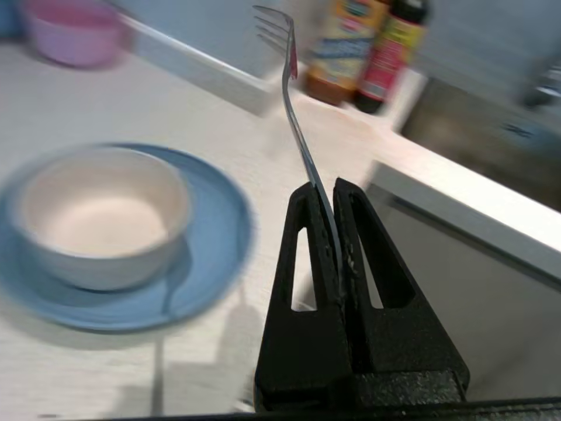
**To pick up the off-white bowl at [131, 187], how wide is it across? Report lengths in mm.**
Probably around 114 millimetres.

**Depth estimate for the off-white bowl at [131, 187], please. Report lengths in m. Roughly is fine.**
I'd say 0.33 metres.

